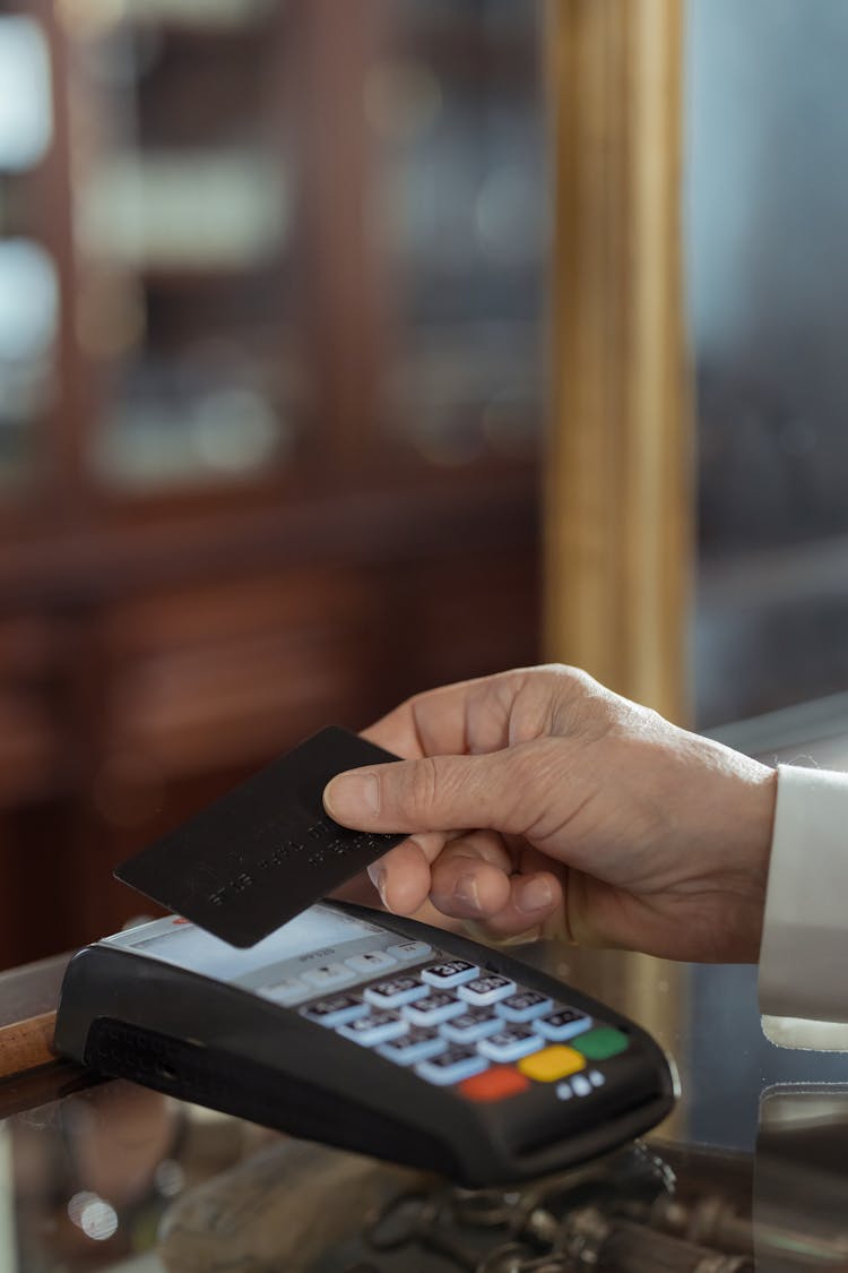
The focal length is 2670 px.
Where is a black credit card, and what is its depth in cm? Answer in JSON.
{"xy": [262, 845], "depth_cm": 79.4}
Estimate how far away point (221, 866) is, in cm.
77.9
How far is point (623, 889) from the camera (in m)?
0.917
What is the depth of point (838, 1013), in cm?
84.9
